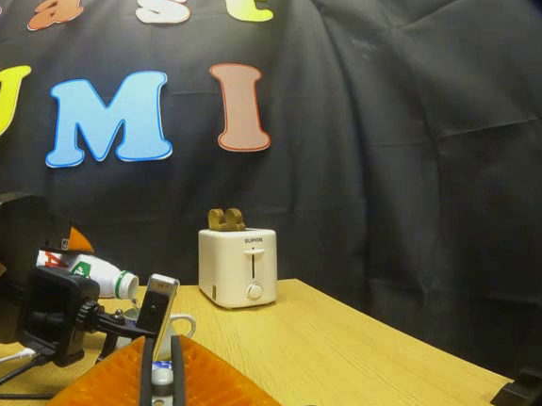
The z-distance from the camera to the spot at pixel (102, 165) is 0.680 m.
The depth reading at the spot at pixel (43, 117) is 0.637 m.
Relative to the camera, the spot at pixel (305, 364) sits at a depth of 0.298 m.
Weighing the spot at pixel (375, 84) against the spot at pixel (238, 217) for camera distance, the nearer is the spot at pixel (238, 217).
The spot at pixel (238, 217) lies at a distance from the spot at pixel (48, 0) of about 1.248 m.
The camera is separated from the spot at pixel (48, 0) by 0.703 m.
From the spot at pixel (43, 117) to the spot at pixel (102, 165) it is 0.263 m.
